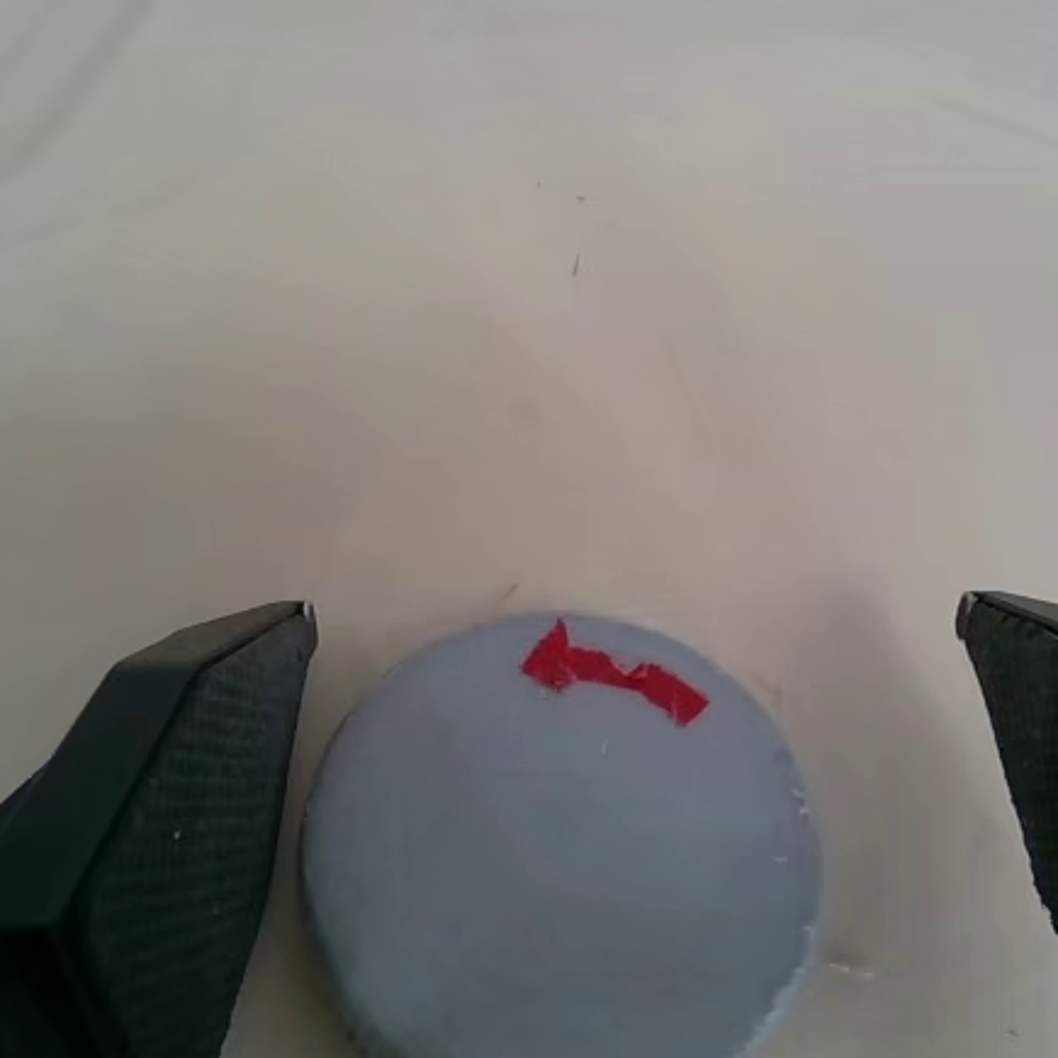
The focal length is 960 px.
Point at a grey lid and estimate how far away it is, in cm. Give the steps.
Location: (565, 879)
Edge pixels: (328, 966), (802, 781)
Apparent size = √((802 − 328)² + (966 − 781)²) = 509 px
Physical size ≈ 4.6 cm
Distance from the camera = focal length × physical size / apparent size = 960 × 4.6 / 509 = 8.7 cm
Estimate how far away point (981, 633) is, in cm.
9.3
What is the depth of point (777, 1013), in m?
0.079
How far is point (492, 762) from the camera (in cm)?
8.8
